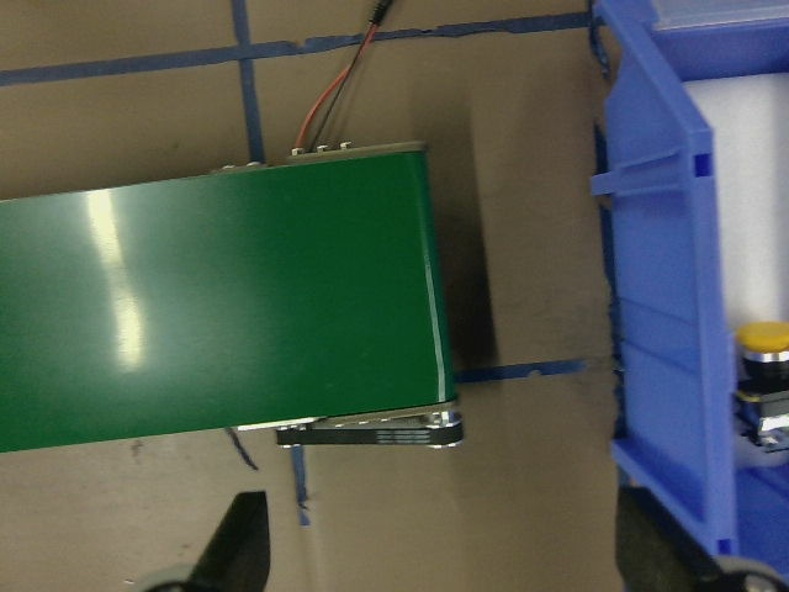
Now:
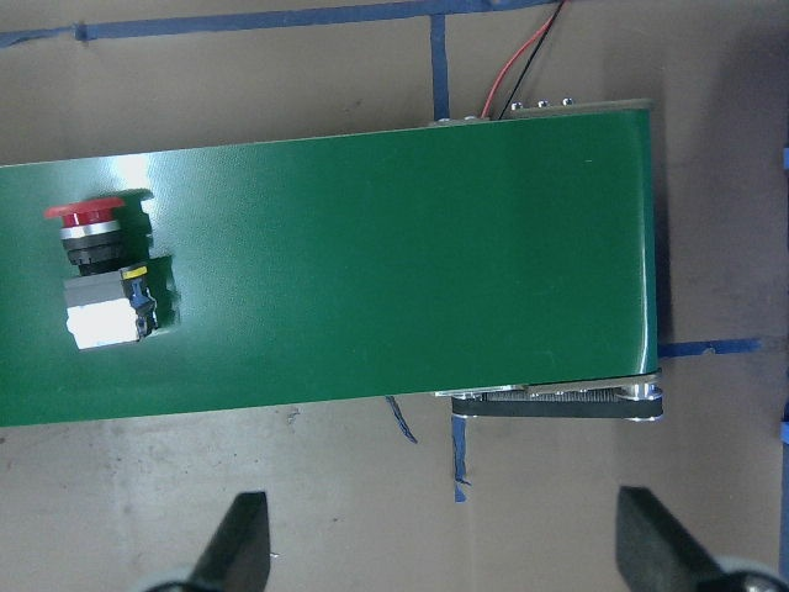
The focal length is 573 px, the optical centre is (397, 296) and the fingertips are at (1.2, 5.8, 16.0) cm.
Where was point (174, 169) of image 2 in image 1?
out of view
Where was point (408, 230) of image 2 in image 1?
[194, 274]
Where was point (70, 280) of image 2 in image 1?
out of view
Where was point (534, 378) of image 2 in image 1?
[325, 410]
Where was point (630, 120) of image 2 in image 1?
[406, 162]
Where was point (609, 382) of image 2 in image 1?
[407, 412]
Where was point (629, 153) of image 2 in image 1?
[404, 194]
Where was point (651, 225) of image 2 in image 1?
[438, 262]
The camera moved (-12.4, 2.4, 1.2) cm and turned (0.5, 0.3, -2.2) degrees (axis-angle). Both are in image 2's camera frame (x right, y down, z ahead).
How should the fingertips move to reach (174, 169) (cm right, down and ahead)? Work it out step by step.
Same point in image 1: out of view, so can't triangulate
Depth by eye ~ 31.9 cm
Right of the camera = (x - centre x) * depth / focal length = (174 - 397) * 31.9 / 573 = -12.4 cm
Down from the camera = (y - centre y) * depth / focal length = (169 - 296) * 31.9 / 573 = -7.1 cm
Offset = (right, down, depth) - fingertips = (-12.4, -7.1, 31.9) - (1.2, 5.8, 16.0) = (-13.6, -12.9, 15.9) cm
If I closed now, would that point be between the fingertips? no
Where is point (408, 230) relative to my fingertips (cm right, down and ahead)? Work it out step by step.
Same point in image 1: (194, 274)
Lens distortion: small
Without the rotation = (194, 274) rotated by (-0.5, -0.3, 2.2) degrees = (192, 271)
Shift in x = 192 - 408 = -216 px
Pixels from centre = 192 - 397 = -205 px
Depth = (focal length * move right - pixels from centre * move ahead) / shift = (573 * (-12.4) - (-205) * 1.2) / (-216) = (-7105.2 - (-246)) / (-216) = -6859.2 / (-216) = 31.8 cm
Right of the camera = (x - centre x) * depth / focal length = (408 - 397) * 31.8 / 573 = 0.6 cm
Down from the camera = (y - centre y) * depth / focal length = (230 - 296) * 31.8 / 573 = -3.7 cm
Offset = (right, down, depth) - fingertips = (0.6, -3.7, 31.8) - (1.2, 5.8, 16.0) = (-0.6, -9.5, 15.8) cm
If I closed now, would that point be between the fingertips? no
